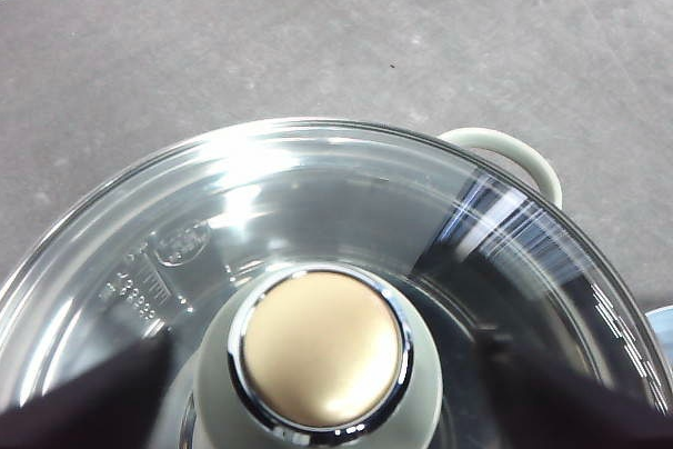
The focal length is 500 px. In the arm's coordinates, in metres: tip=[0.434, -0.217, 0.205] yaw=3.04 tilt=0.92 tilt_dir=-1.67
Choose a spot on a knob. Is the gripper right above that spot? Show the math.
Knob: pixel (321, 360)
Where the gripper would land: (325, 339)
Offset right in the image: about -0.001 m
Offset up in the image: about -0.007 m
Image right, in the arm's axes = (cos(yaw), sin(yaw)) = (cos(3.04), sin(3.04)) = (-0.995, 0.101)
Image up, in the arm's axes = (-sin(yaw), cos(yaw)) = (-0.101, -0.995)
Move = offset right * image right + offset up * image up = -0.001 * (-0.995, 0.101) + (-0.007) * (-0.101, -0.995) = (0.002, 0.007) m
New position = tip + move = (0.434, -0.217) + (0.002, 0.007) = (0.436, -0.210) m
Length of the move = sqrt(0.002^2 + 0.007^2) = 0.007 m
Lined up (within 0.02 m)? 0.007 < 0.02, so yes
